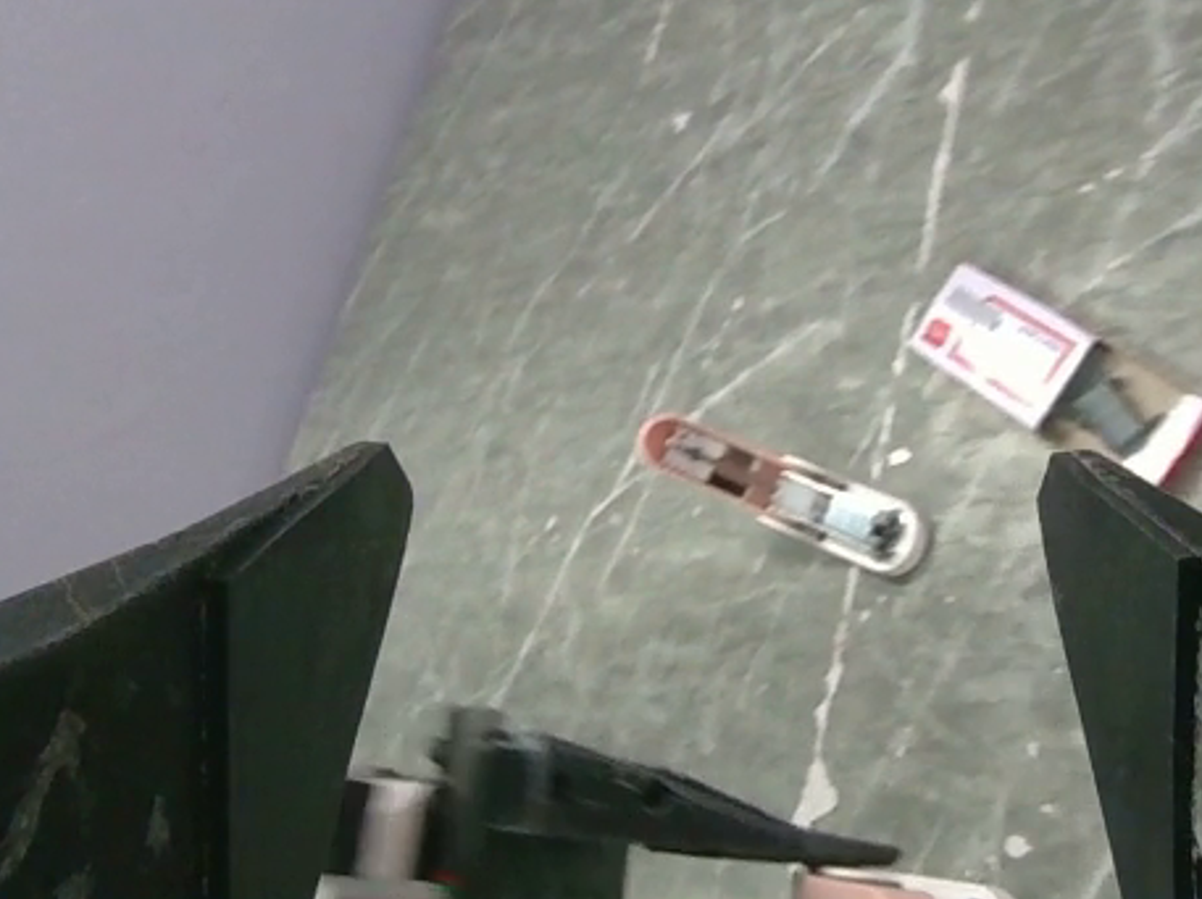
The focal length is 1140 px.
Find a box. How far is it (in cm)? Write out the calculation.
Pixel: (1034, 364)
Edge pixels: (1034, 429), (1085, 332)
Apparent size = √((1085 - 1034)² + (429 - 332)²) = 110 px
Real size ≈ 3.7 cm
Distance from the camera = focal length · real size / apparent size = 1140 · 3.7 / 110 = 38.3 cm
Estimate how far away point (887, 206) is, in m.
0.487
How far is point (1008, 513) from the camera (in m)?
0.392
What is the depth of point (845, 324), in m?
0.477
